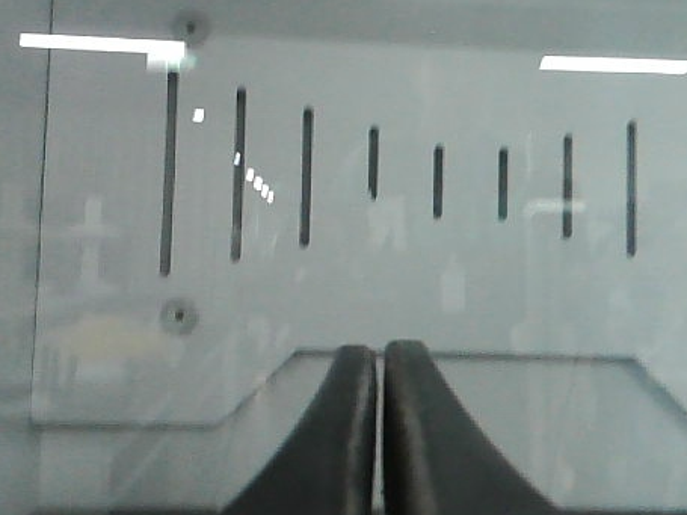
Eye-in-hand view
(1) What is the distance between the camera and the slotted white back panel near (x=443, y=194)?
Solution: The distance between the camera and the slotted white back panel near (x=443, y=194) comes out to 110.8 centimetres.
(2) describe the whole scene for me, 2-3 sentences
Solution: A glossy pale grey panel fills most of the view, with a row of dark vertical slots of varying length and two round screw-like fittings on the left. Bright light bars and fainter shapes reflect off its surface, and a dark angled outline runs across the lower part. Two dark gripper fingers reach up from the bottom centre.
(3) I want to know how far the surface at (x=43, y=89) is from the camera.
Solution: The depth of the surface at (x=43, y=89) is 107.6 centimetres.
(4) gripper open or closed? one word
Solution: Closed
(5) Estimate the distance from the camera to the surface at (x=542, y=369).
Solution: The camera sees the surface at (x=542, y=369) at a depth of 112.8 centimetres.
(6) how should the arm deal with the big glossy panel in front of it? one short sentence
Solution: Approach it slowly and make only light contact so the fingers don't scratch the shiny surface.
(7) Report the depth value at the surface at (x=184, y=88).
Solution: The range from the camera to the surface at (x=184, y=88) is 109.8 centimetres.
